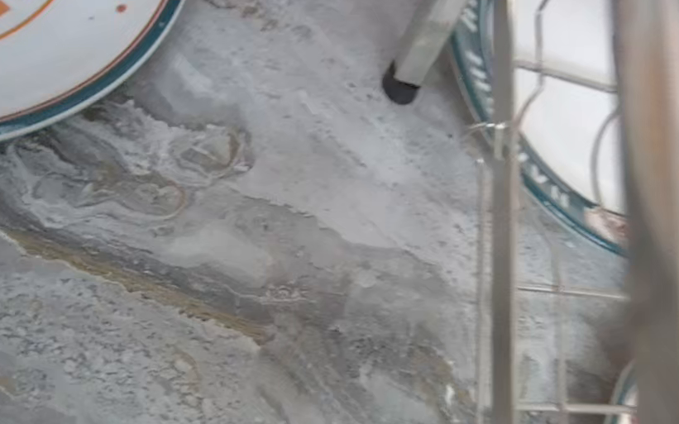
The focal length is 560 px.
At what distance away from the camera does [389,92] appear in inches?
9.50

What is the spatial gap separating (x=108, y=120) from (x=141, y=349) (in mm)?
77

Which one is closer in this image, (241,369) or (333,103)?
(241,369)

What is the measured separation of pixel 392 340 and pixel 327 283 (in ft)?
0.10

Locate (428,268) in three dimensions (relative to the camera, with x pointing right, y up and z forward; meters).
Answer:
(0.037, -0.022, 0.220)

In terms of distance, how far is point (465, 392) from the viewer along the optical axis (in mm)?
207

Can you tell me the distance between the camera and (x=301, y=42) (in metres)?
0.24

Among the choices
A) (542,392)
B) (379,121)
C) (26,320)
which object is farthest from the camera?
(379,121)

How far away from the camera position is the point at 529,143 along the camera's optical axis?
24.0 cm

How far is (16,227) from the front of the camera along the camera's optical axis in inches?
7.70

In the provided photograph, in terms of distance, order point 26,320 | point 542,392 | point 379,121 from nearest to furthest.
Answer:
point 26,320 → point 542,392 → point 379,121

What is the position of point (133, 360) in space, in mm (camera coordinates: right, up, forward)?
(-65, -46, 188)

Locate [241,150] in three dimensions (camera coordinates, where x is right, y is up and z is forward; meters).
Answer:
(-0.035, 0.020, 0.220)

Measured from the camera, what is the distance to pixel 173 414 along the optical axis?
184 millimetres

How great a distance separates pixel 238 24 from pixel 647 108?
18.9 centimetres

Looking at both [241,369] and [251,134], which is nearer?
[241,369]

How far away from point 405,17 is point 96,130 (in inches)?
5.24

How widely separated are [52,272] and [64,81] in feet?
0.19

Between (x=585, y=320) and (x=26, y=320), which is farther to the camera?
(x=585, y=320)

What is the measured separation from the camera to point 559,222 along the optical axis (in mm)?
230

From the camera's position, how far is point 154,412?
184mm

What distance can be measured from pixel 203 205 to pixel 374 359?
80mm

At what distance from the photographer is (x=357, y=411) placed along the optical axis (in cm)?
19.6
